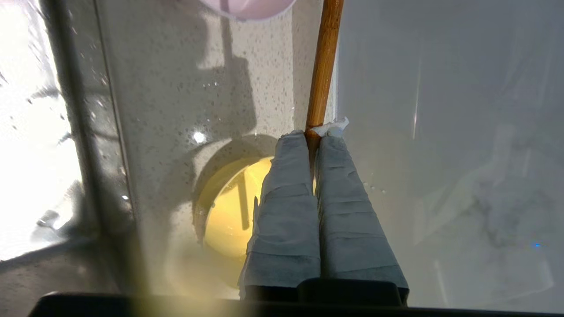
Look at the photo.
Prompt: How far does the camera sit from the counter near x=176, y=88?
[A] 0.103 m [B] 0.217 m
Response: B

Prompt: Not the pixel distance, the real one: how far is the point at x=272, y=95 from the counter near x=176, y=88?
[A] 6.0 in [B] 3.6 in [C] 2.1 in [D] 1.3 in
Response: B

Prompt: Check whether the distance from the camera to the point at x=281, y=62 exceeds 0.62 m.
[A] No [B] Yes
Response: A

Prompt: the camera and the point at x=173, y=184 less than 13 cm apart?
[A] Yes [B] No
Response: B

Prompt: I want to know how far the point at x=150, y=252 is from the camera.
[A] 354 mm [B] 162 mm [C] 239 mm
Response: C

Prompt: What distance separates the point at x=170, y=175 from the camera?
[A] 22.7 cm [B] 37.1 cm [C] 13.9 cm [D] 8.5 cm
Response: A

